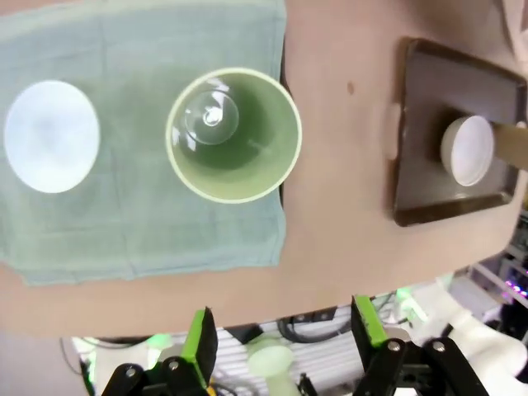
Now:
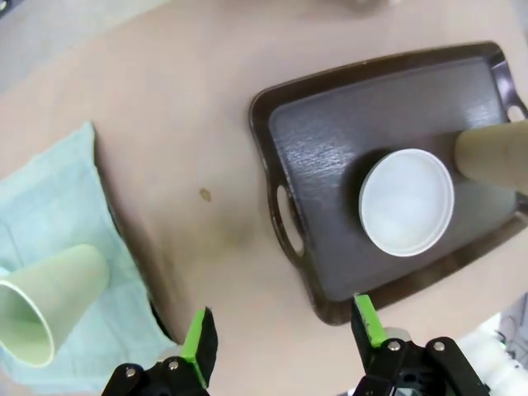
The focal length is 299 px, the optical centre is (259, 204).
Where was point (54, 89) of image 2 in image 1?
out of view
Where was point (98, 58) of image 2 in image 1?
out of view
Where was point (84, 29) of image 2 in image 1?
out of view
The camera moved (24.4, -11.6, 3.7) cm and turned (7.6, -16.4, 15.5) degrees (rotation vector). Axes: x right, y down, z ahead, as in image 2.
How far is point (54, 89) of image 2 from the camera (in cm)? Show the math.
Match in image 1: out of view, so can't triangulate
Depth ≈ 27.2 cm
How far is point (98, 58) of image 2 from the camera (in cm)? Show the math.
Match in image 1: out of view, so can't triangulate
Depth ≈ 27.6 cm
